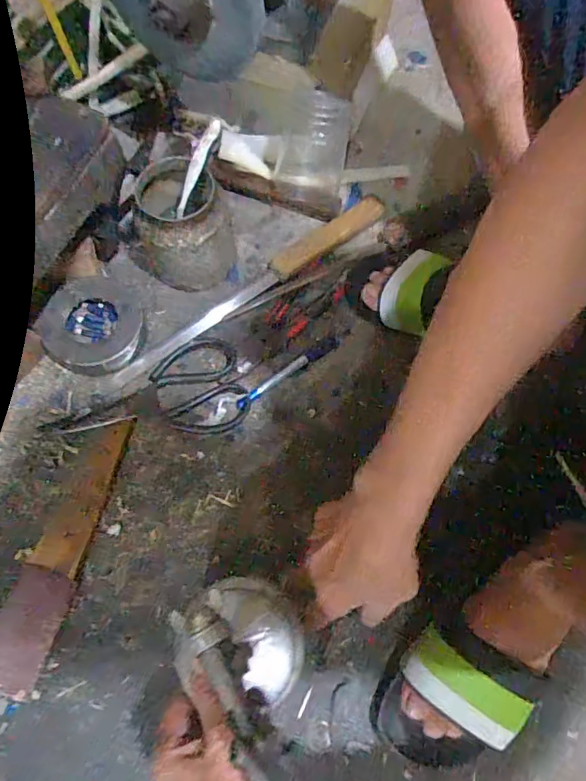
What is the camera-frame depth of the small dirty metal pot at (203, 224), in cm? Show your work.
Edge pixels: (179, 156), (179, 290)
Real span parallel to the image plane ≈ 15.1 cm
Span in the image = 290 − 156 = 134 px
Focal length ≈ 500 px
Distance from the camera = focal length × real span / span in the image = 500 × 15.1 / 134 = 56.3 cm
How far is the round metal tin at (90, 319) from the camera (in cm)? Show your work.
Edge pixels: (33, 327), (146, 327)
Real span parallel to the image plane ≈ 12.7 cm
Span in the image = 146 − 33 = 113 px
Distance from the camera = focal length × real span / span in the image = 500 × 12.7 / 113 = 56.2 cm
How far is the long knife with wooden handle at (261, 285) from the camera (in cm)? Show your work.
Edge pixels: (114, 386), (379, 201)
Real span parallel to the image plane ≈ 38.8 cm
Span in the image = √((379 − 114)² + (386 − 201)²) = 323 px
Distance from the camera = focal length × real span / span in the image = 500 × 38.8 / 323 = 60.1 cm
